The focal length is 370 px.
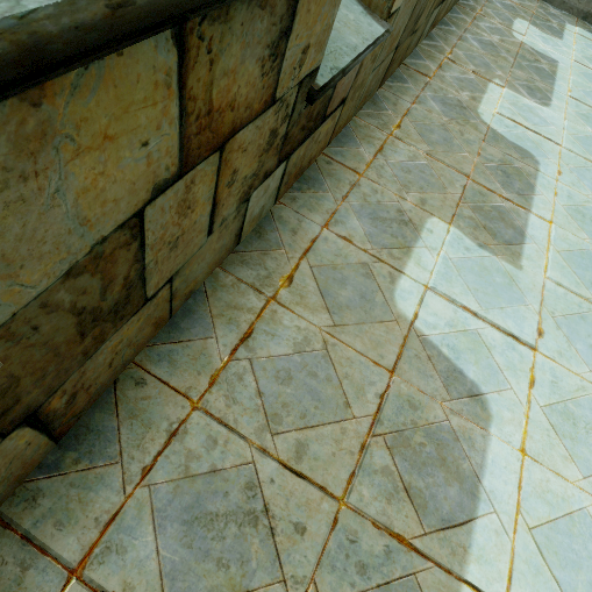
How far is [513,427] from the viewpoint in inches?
105

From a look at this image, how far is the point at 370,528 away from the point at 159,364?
149 centimetres

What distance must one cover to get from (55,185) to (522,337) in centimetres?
334

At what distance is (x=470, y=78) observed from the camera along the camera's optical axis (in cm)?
588

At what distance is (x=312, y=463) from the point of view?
211 cm

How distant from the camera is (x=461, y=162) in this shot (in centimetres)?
441

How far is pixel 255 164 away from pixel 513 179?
142 inches

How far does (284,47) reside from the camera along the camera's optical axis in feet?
5.75

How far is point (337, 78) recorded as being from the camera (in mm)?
2596

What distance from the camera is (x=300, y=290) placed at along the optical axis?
278 cm

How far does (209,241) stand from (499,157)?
161 inches

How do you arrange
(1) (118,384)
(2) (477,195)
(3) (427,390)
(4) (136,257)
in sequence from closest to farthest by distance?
(4) (136,257) → (1) (118,384) → (3) (427,390) → (2) (477,195)

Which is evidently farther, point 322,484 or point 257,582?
point 322,484

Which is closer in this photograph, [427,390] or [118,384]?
[118,384]

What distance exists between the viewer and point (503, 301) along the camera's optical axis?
3.31 meters

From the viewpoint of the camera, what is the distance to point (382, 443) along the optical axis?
2289 mm

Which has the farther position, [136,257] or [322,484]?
[322,484]

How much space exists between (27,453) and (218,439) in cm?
90

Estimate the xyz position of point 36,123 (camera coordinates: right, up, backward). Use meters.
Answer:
(-0.58, 0.38, -0.80)

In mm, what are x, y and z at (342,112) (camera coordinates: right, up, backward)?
(424, 1740, -3663)

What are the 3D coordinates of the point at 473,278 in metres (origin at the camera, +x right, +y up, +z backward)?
(1.53, 0.14, -3.37)

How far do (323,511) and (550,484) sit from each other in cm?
156

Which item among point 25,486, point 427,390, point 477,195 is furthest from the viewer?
point 477,195
